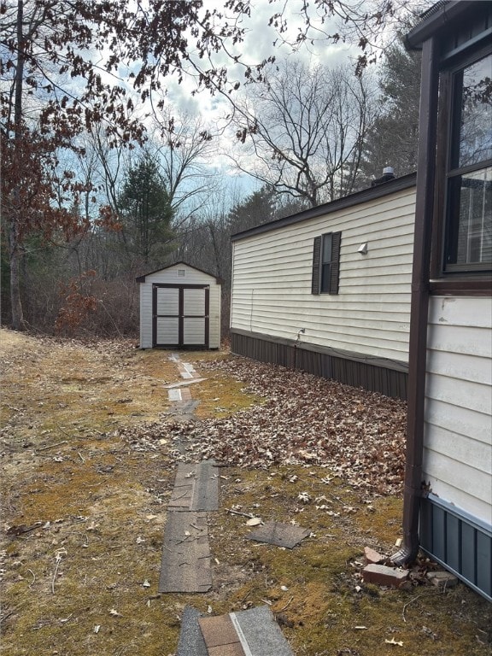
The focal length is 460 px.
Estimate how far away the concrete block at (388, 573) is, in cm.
281.1
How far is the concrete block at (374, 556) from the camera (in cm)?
302.0
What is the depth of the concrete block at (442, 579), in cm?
271.8
